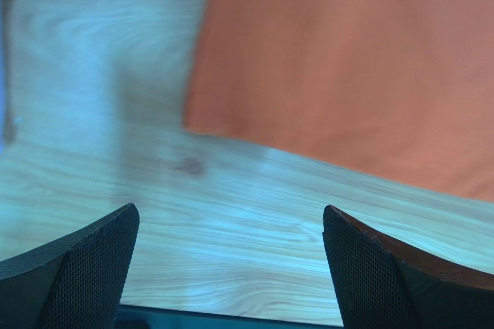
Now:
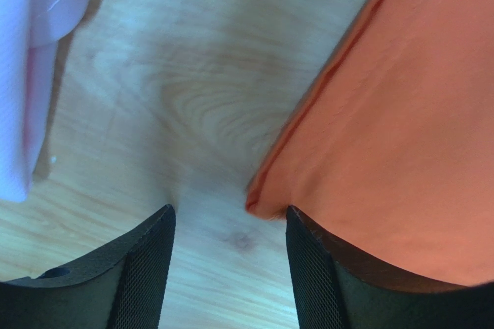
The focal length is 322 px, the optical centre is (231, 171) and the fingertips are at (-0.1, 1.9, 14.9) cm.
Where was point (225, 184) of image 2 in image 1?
[162, 112]
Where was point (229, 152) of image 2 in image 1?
[159, 83]
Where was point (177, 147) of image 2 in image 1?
[116, 87]
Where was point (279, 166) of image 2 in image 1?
[200, 85]
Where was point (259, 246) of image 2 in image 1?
[211, 168]
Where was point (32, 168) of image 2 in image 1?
[0, 128]
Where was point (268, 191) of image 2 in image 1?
[198, 110]
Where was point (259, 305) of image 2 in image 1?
[232, 232]
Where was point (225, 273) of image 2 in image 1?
[188, 203]
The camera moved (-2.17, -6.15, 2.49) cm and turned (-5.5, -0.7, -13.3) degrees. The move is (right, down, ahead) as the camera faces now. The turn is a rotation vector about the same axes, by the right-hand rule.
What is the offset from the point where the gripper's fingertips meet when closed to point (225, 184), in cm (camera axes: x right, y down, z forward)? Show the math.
In image 1: (162, 112)
Lens distortion: small
Without the rotation = (162, 112) rotated by (5.5, 0.7, 13.3) degrees = (184, 66)
Shift in y = 66 - 184 = -118 px
Pixels from centre = 66 - 171 = -105 px
Depth = (focal length * move down - pixels from centre * move ahead) / shift = (322 * (-6.15) - (-105) * 2.49) / (-118) = (-1980.3 - (-261.45)) / (-118) = -1718.85 / (-118) = 14.6 cm
Right of the camera = (x - centre x) * depth / focal length = (225 - 231) * 14.6 / 322 = -0.3 cm
Down from the camera = (y - centre y) * depth / focal length = (184 - 171) * 14.6 / 322 = 0.6 cm
Offset = (right, down, depth) - fingertips = (-0.3, 0.6, 14.6) - (-0.1, 1.9, 14.9) = (-0.2, -1.3, -0.3) cm
Between the fingers? maybe
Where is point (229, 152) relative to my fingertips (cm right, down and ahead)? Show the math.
In image 1: (159, 83)
Lens distortion: small
Without the rotation = (159, 83) rotated by (5.5, 0.7, 13.3) degrees = (187, 35)
Shift in y = 35 - 152 = -117 px
Pixels from centre = 35 - 171 = -136 px
Depth = (focal length * move down - pixels from centre * move ahead) / shift = (322 * (-6.15) - (-136) * 2.49) / (-117) = (-1980.3 - (-338.64)) / (-117) = -1641.66 / (-117) = 14.0 cm
Right of the camera = (x - centre x) * depth / focal length = (229 - 231) * 14.0 / 322 = -0.1 cm
Down from the camera = (y - centre y) * depth / focal length = (152 - 171) * 14.0 / 322 = -0.8 cm
Offset = (right, down, depth) - fingertips = (-0.1, -0.8, 14.0) - (-0.1, 1.9, 14.9) = (0.0, -2.7, -0.9) cm
Between the fingers? no
